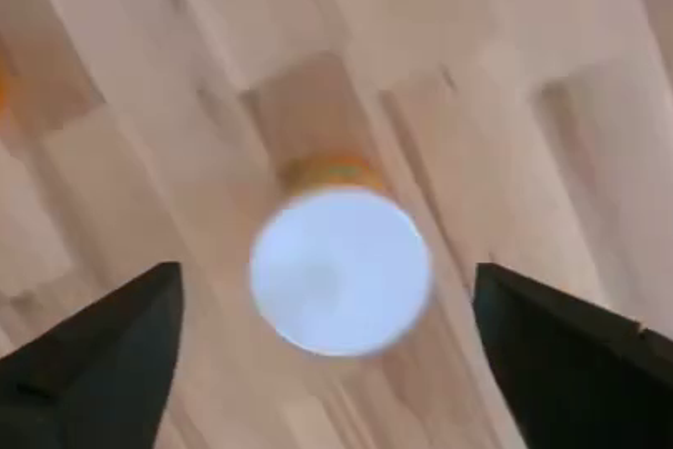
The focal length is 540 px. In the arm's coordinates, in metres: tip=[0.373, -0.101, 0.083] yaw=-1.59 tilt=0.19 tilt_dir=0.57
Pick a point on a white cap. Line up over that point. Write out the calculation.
White cap: at (338, 271)
Going straight down, the gripper lands at: (338, 247)
Error right in the image ≈ 0.000 m
Error up in the image ≈ -0.006 m
Image right, in the arm's axes = (cos(yaw), sin(yaw)) = (cos(-1.59), sin(-1.59)) = (-0.019, -1.000)
Image up, in the arm's axes = (-sin(yaw), cos(yaw)) = (1.000, -0.019)
Move = error right · image right + error up · image up = 0.000 · (-0.019, -1.000) + (-0.006) · (1.000, -0.019) = (-0.006, 0.000) m
New position = tip + move = (0.373, -0.101) + (-0.006, 0.000) = (0.367, -0.101) m
Distance to move = √((-0.006)² + 0.000²) = 0.006 m
Lined up to begin with (within 0.02 m)? 0.006 < 0.02, so yes
